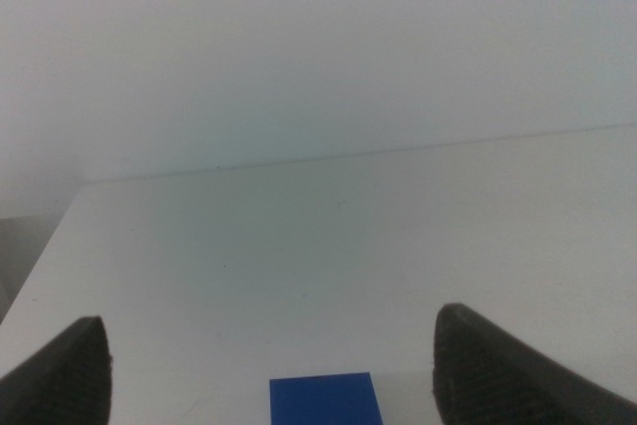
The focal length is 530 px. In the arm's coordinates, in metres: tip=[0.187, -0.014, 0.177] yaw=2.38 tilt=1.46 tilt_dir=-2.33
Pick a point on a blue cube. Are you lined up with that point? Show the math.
Blue cube: at (324, 399)
Where the gripper would land, going straight down: below the picture
Gap right in the picture ~ 0.018 m
Gap up in the picture ~ 0.093 m
Picture right, in the arm's axes = (cos(yaw), sin(yaw)) = (cos(2.38), sin(2.38)) = (-0.724, 0.690)
Picture up, in the arm's axes = (-sin(yaw), cos(yaw)) = (-0.690, -0.724)
Move = gap right * picture right + gap up * picture up = 0.018 * (-0.724, 0.690) + 0.093 * (-0.690, -0.724) = (-0.077, -0.055) m
New position = tip + move = (0.187, -0.014) + (-0.077, -0.055) = (0.110, -0.069) m
Length of the move = sqrt((-0.077)**2 + (-0.055)**2) = 0.095 m
Lined up (within 0.02 m)? 0.095 >= 0.02, so no
